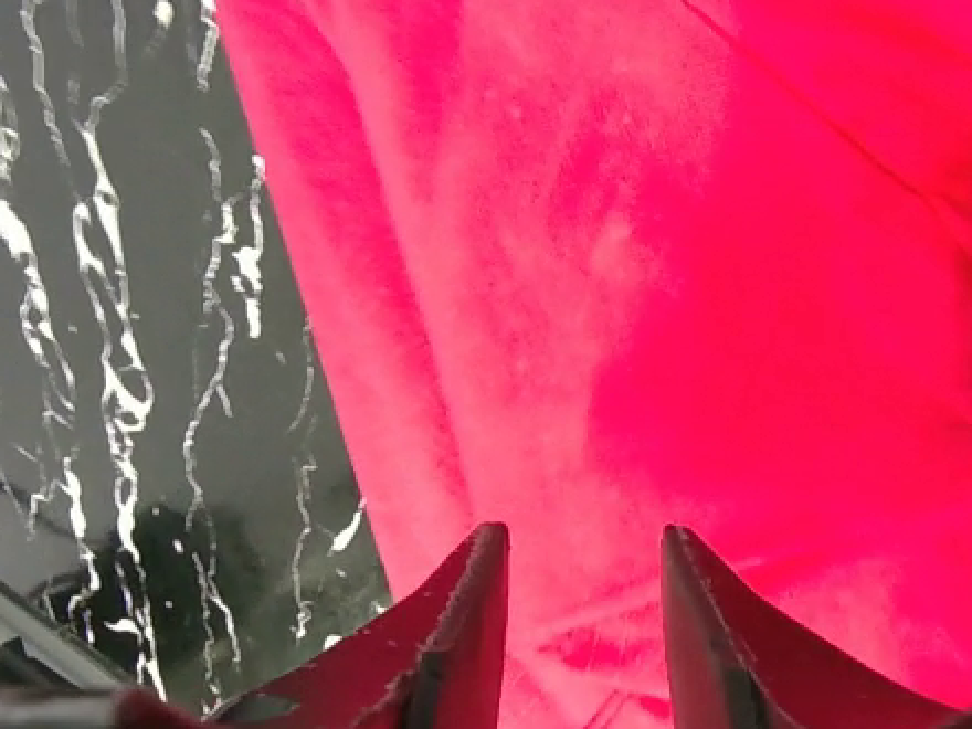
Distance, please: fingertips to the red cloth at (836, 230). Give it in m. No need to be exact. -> About 0.07 metres.
